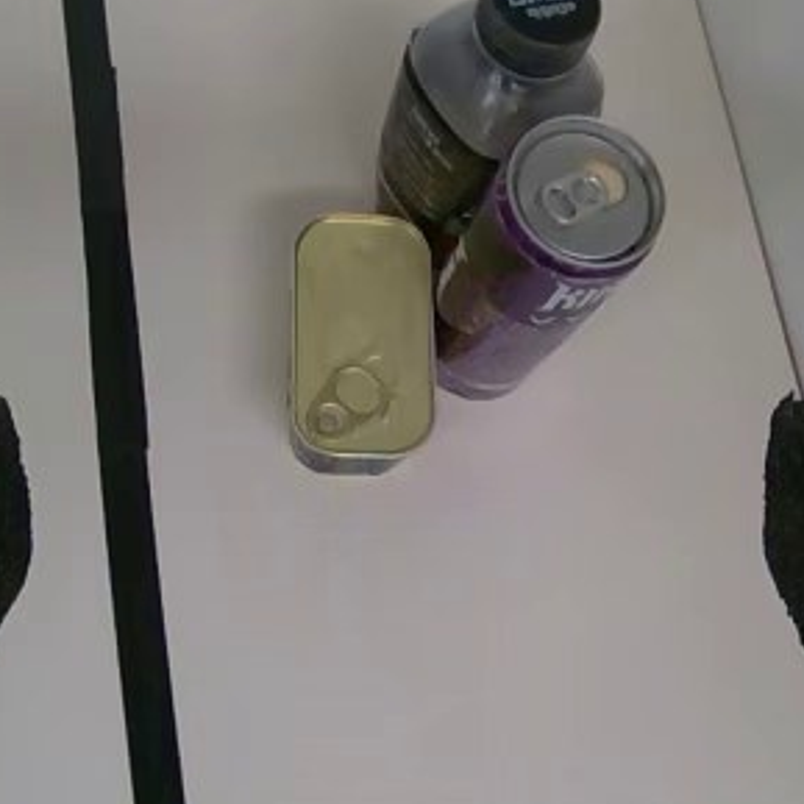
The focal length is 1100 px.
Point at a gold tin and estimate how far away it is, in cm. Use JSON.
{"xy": [365, 301], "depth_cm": 43.7}
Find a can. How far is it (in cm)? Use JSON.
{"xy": [568, 223], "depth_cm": 35.0}
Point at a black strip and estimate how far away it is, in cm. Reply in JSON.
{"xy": [118, 376], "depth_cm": 45.1}
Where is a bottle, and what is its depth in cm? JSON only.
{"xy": [493, 65], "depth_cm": 37.3}
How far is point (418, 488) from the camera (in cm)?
46.7
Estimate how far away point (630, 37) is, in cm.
57.0
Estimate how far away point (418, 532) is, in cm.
46.1
